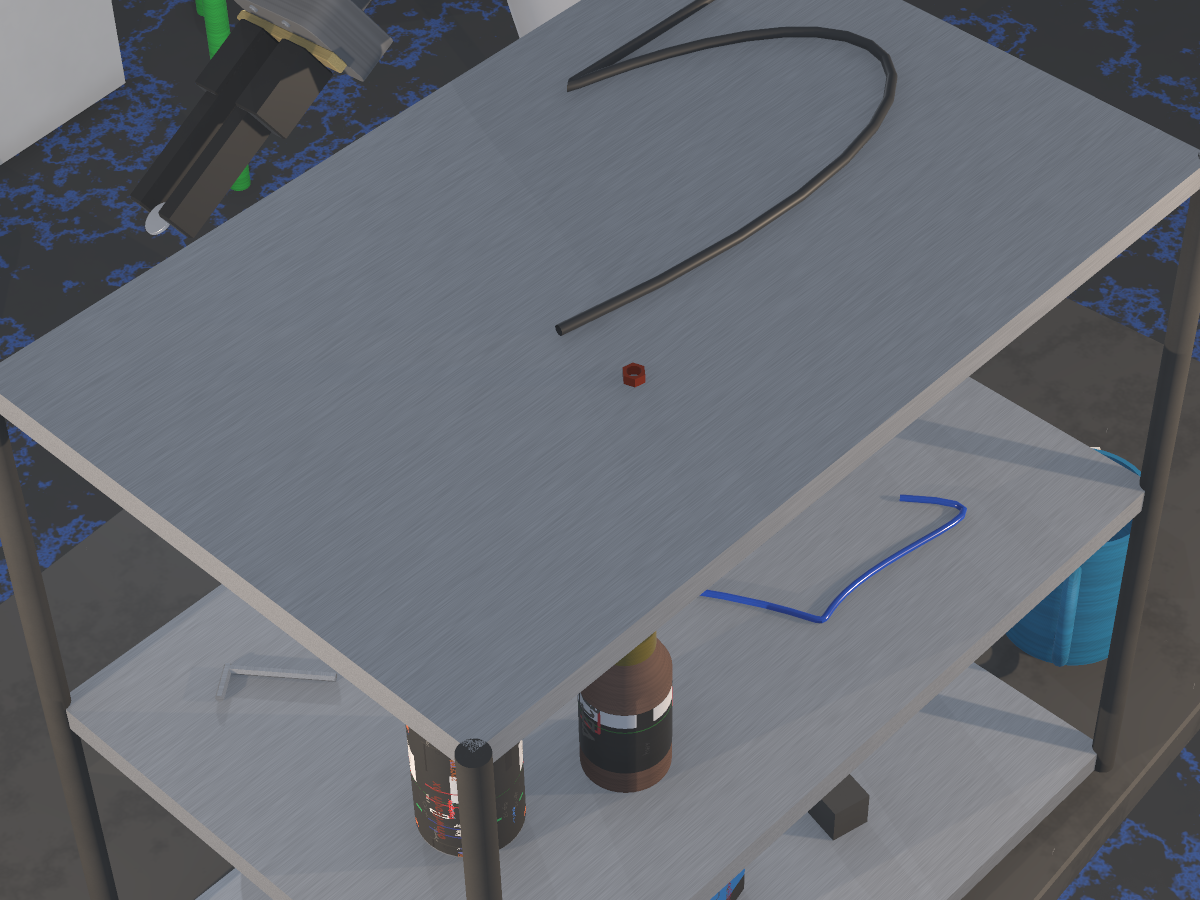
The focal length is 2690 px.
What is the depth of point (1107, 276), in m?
3.22
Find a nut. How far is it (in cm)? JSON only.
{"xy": [633, 370], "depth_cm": 118.2}
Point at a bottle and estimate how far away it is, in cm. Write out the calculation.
Position in the image: (629, 720)
Opposite edges: (578, 712), (671, 712)
Size in the image = 671 - 578 = 93 px
Physical size ≈ 4.4 cm
Depth = focal length · physical size / size in the image = 2690 · 4.4 / 93 = 127.3 cm
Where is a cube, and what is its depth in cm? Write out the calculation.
Position in the image: (842, 808)
Opposite edges: (823, 829), (865, 791)
Size in the image = √((865 - 823)² + (829 - 791)²) = 57 px
Physical size ≈ 3.3 cm
Depth = focal length · physical size / size in the image = 2690 · 3.3 / 57 = 155.7 cm
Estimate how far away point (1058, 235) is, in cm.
124.6
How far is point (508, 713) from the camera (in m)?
1.05
